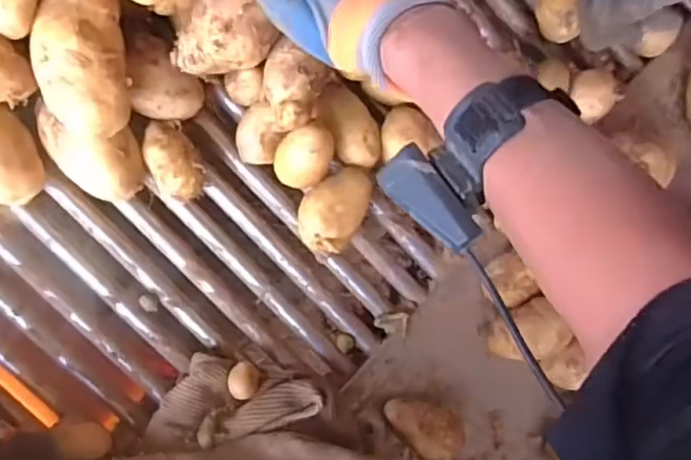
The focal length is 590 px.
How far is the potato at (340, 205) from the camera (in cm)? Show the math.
Edge pixels: (338, 169), (338, 253)
True size ~ 7.2 cm
Size in the image = 253 - 169 = 84 px
Depth = focal length * true size / size in the image = 590 * 7.2 / 84 = 50.6 cm
